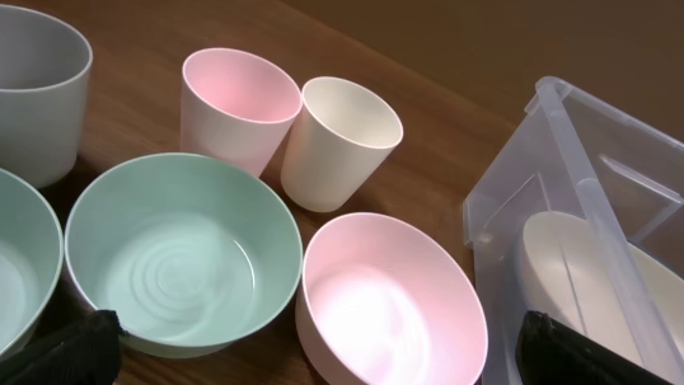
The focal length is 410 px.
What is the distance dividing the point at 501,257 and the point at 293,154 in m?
0.174

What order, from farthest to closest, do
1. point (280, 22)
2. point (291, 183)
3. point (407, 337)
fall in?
point (280, 22) > point (291, 183) > point (407, 337)

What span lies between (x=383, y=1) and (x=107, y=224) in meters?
0.472

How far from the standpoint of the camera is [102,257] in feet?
0.743

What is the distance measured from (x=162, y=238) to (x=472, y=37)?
48.6cm

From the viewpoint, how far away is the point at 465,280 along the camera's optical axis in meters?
0.272

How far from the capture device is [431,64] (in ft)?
1.945

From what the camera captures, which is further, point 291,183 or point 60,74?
point 291,183

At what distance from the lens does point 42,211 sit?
0.598 ft

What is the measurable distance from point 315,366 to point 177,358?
0.074 m

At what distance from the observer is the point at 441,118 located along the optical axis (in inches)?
20.86

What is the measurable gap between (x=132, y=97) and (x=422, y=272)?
265 millimetres

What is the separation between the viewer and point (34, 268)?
20.0 centimetres

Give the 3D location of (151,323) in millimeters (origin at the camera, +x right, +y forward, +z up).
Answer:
(-101, 215, -70)

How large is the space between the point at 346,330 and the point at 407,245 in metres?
0.071

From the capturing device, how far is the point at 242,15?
50.2cm

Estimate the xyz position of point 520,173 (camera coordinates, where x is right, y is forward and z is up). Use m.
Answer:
(0.137, 0.323, 0.015)

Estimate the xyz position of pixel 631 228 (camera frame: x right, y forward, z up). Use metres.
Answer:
(0.277, 0.407, -0.034)

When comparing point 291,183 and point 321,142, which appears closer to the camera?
point 321,142

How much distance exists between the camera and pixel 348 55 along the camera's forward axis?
54.8 centimetres

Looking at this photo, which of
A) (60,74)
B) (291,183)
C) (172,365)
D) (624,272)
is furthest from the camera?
(291,183)

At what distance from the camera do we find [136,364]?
0.200 meters

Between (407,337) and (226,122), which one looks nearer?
(226,122)
